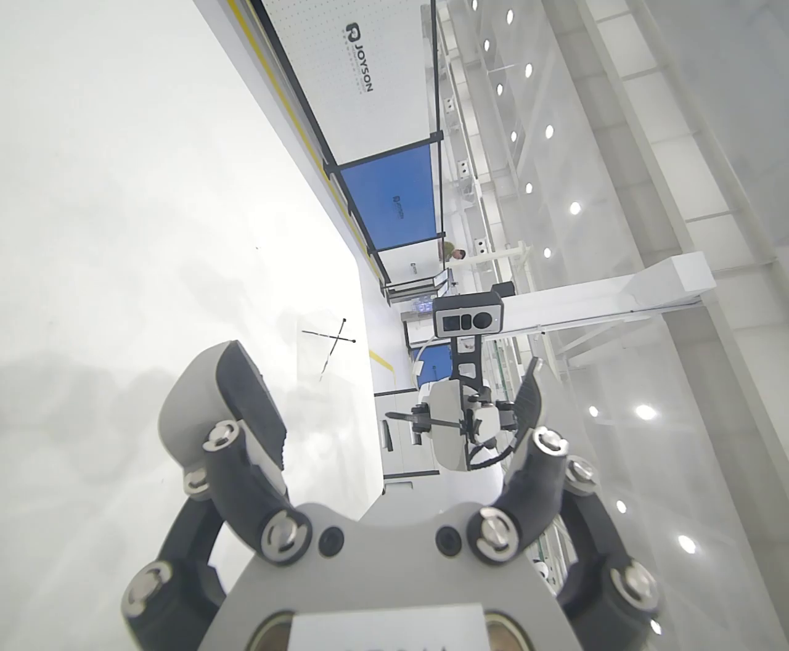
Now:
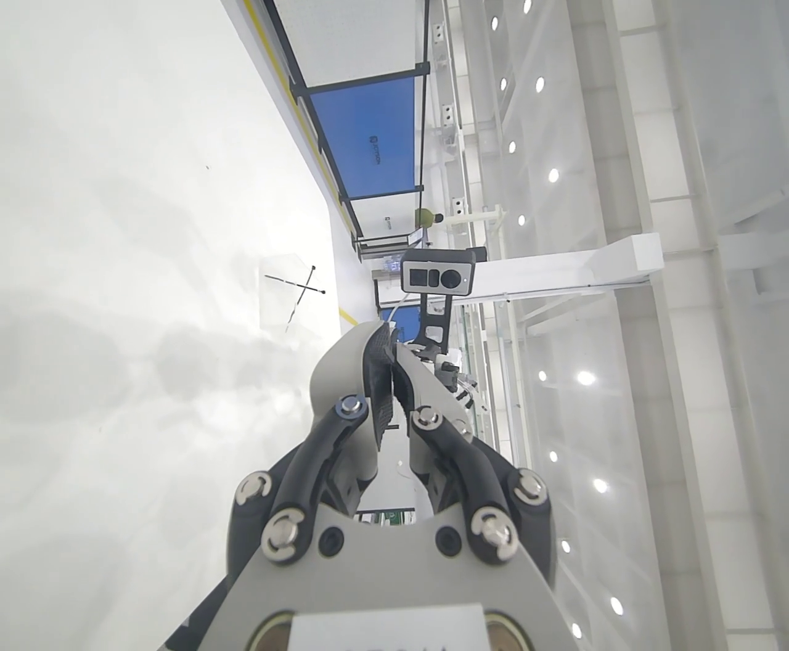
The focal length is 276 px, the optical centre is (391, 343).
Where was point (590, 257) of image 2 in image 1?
[628, 283]
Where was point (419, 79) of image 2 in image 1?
[434, 144]
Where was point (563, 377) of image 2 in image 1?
[619, 412]
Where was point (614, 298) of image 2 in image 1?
[664, 322]
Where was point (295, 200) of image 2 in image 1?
[328, 261]
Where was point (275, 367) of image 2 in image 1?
[312, 414]
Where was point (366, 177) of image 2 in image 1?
[391, 230]
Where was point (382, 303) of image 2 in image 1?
[412, 343]
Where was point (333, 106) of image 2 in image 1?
[360, 177]
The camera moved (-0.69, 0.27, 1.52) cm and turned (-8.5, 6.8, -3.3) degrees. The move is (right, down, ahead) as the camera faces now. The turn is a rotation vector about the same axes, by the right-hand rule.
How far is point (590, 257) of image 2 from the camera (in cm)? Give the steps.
In image 1: (628, 283)
Lens distortion: small
Without the rotation = (628, 283) rotated by (8.5, -6.8, 3.3) degrees = (588, 258)
Disparity in x = 588 - 590 = -2 px, too small to triangulate
Depth by eye ≈ 325.9 cm
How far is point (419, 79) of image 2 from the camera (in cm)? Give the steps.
In image 1: (434, 144)
Lens distortion: small
Without the rotation = (434, 144) rotated by (8.5, -6.8, 3.3) degrees = (418, 80)
Disparity in x = 418 - 419 = -1 px, too small to triangulate
Depth by eye ≈ 197.1 cm
